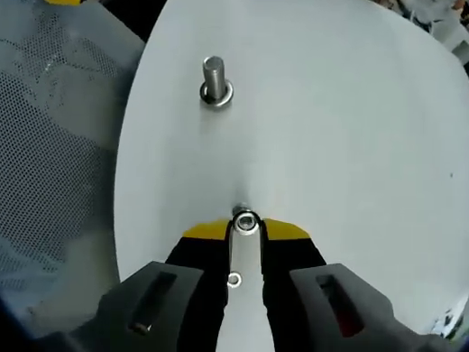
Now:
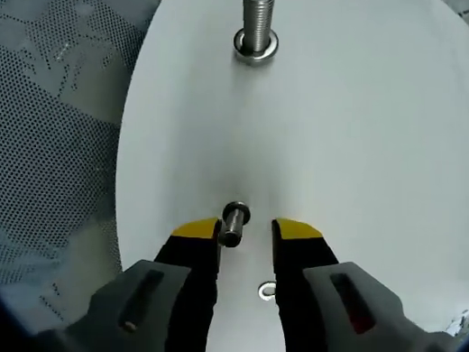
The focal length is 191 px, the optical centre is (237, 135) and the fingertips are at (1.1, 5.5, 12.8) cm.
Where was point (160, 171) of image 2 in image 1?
[153, 191]
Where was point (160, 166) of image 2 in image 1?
[153, 187]
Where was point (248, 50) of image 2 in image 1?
[211, 98]
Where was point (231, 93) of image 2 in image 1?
[200, 132]
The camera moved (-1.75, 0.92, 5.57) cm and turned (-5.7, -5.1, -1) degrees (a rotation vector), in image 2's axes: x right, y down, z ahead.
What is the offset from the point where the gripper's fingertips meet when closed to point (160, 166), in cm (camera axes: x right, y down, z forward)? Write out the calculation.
Same point in image 1: (153, 187)
Lens distortion: too large to triangulate
Depth by eye: about 14.8 cm
Right of the camera: about -6.3 cm
Down from the camera: about 2.6 cm
From the fingertips = (right, down, depth) - fingertips = (-6.3, 2.6, 14.8) - (1.1, 5.5, 12.8) = (-7.4, -2.9, 2.0) cm
Is that point where the fingertips would close? no
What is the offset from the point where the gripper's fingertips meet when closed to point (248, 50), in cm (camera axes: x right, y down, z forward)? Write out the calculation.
Same point in image 1: (211, 98)
Lens distortion: too large to triangulate
Depth by eye: about 14.2 cm
Right of the camera: about 0.9 cm
Down from the camera: about -6.8 cm
From the fingertips = (right, down, depth) - fingertips = (0.9, -6.8, 14.2) - (1.1, 5.5, 12.8) = (-0.2, -12.3, 1.4) cm
Is that point where the fingertips would close? no
